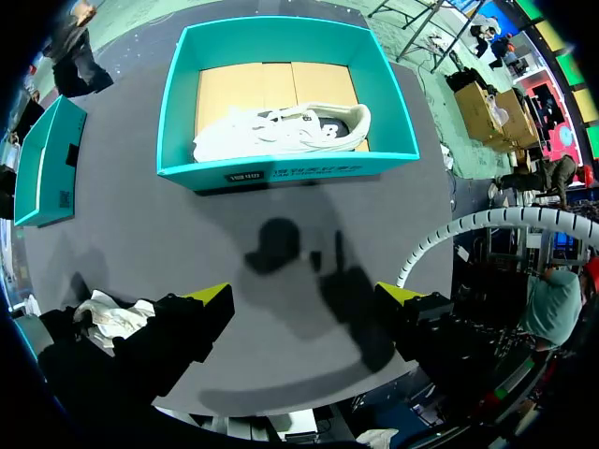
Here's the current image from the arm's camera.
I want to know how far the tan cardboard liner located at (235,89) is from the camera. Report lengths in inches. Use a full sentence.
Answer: The distance between the camera and the tan cardboard liner located at (235,89) comes out to 13.1 in.
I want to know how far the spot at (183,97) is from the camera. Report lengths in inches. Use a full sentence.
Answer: The distance between the camera and the spot at (183,97) comes out to 9.6 in.
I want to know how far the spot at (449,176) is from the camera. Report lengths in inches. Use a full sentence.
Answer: The distance between the camera and the spot at (449,176) comes out to 55.5 in.
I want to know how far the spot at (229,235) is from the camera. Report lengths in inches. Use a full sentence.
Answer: The distance between the camera and the spot at (229,235) comes out to 13.2 in.
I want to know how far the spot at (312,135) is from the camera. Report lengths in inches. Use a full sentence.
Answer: The distance between the camera and the spot at (312,135) comes out to 10.5 in.
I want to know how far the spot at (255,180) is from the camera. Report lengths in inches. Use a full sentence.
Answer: The distance between the camera and the spot at (255,180) comes out to 12.0 in.
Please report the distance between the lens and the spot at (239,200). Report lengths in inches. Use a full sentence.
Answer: In this image, the depth of the spot at (239,200) is roughly 13.4 in.
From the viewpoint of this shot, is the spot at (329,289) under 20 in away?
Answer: Yes.
